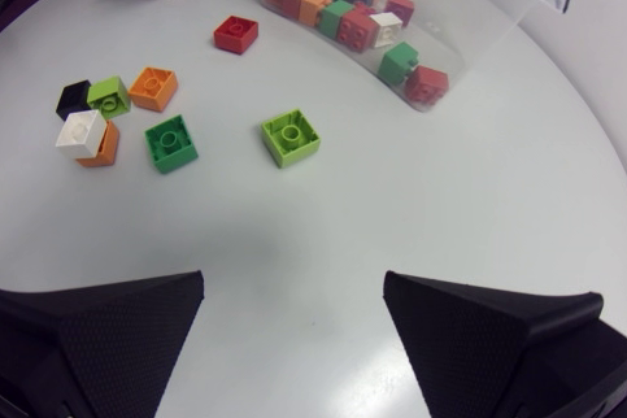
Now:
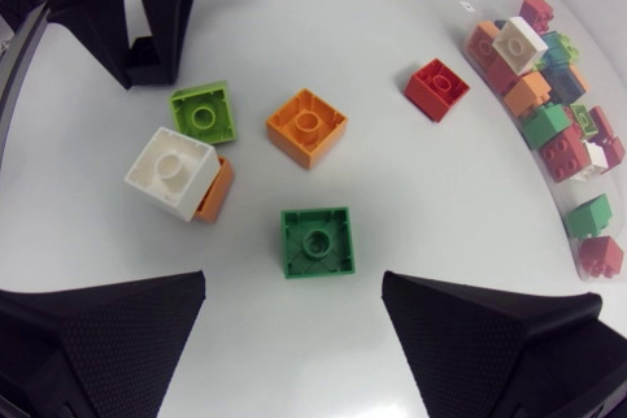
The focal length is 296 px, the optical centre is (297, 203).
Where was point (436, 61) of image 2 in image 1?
[231, 17]
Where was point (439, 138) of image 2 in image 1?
[249, 65]
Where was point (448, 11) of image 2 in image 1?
out of view
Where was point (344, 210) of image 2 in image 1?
[179, 119]
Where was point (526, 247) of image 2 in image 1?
[344, 104]
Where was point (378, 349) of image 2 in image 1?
[239, 202]
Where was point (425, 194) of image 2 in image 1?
[242, 98]
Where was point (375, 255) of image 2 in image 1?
[216, 144]
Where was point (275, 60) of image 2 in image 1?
[130, 63]
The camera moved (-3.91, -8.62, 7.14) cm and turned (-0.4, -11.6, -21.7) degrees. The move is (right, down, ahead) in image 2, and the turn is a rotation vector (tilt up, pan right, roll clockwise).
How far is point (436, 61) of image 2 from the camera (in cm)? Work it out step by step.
Match in image 1: (231, 17)
Lens distortion: too large to triangulate
Estimated depth ~ 17.0 cm
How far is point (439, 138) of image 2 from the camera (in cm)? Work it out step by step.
Match in image 1: (249, 65)
Lens distortion: too large to triangulate
Estimated depth ~ 17.5 cm
